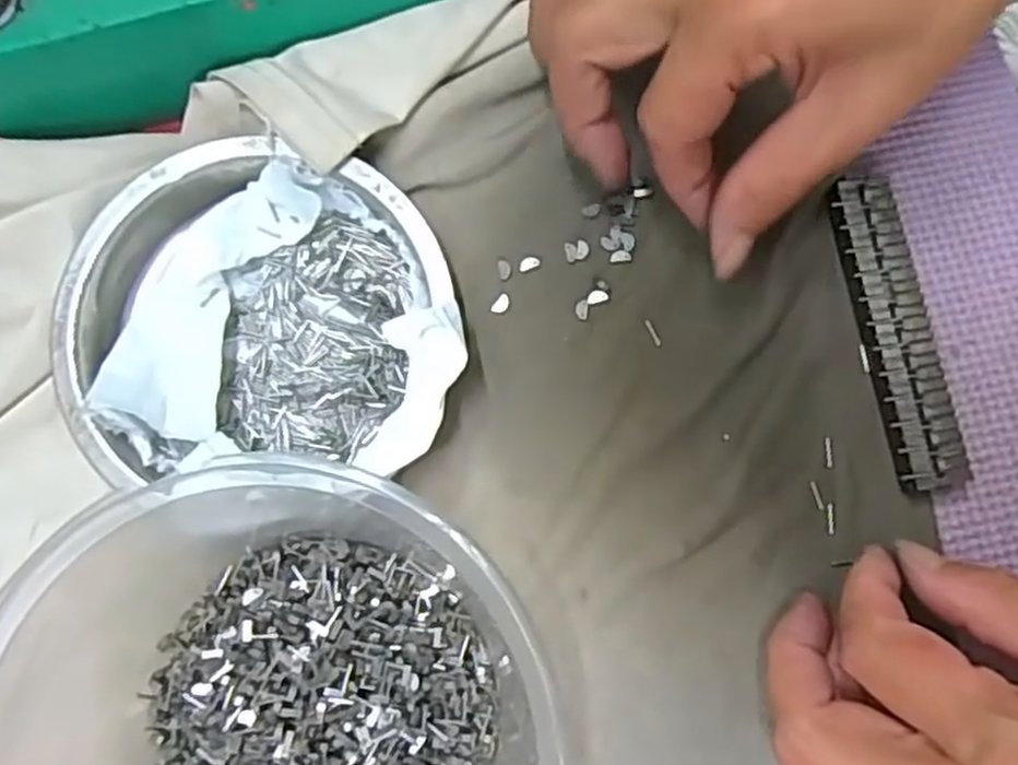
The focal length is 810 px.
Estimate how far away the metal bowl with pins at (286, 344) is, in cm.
25.9
